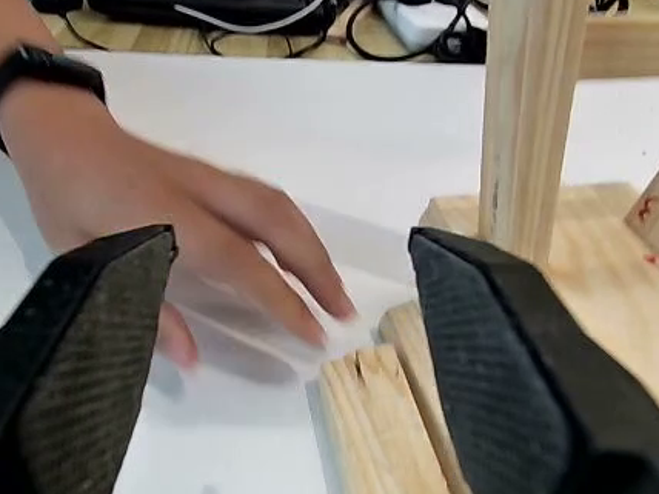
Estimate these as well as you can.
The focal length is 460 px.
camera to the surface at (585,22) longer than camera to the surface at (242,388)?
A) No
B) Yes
A
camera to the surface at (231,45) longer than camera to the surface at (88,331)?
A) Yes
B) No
A
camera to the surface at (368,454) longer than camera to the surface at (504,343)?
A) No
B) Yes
B
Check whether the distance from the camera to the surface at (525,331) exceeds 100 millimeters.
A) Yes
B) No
B
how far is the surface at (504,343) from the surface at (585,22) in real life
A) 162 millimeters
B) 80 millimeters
A
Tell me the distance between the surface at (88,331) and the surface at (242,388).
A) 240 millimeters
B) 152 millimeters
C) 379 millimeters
B
